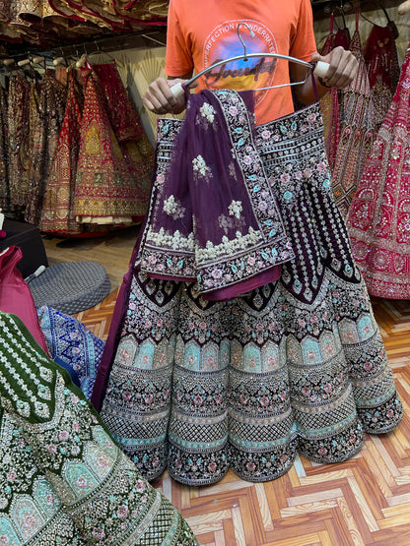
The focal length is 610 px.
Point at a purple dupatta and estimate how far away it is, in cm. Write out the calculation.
Pixel: (214, 202)
Opposite edges: (210, 91), (218, 298)
Apparent span = sqrt((218 - 210)^2 + (298 - 91)^2) = 207 px
Real span: about 54.9 cm
Depth = focal length * real span / apparent span = 610 * 54.9 / 207 = 161.8 cm
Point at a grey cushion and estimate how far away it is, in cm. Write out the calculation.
Pixel: (71, 286)
Opposite edges: (32, 292), (108, 281)
Apparent span = sqrt((108 - 32)^2 + (292 - 281)^2) = 77 px
Real span: about 38.9 cm
Depth = focal length * real span / apparent span = 610 * 38.9 / 77 = 308.2 cm
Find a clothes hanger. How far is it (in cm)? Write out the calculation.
Pixel: (245, 57)
Opposite edges: (170, 89), (326, 63)
Apparent span = sqrt((326 - 170)^2 + (89 - 63)^2) = 158 px
Real span: about 41.6 cm
Depth = focal length * real span / apparent span = 610 * 41.6 / 158 = 160.6 cm
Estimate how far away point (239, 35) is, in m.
1.697
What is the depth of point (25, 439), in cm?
144.0
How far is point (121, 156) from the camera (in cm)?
363.7
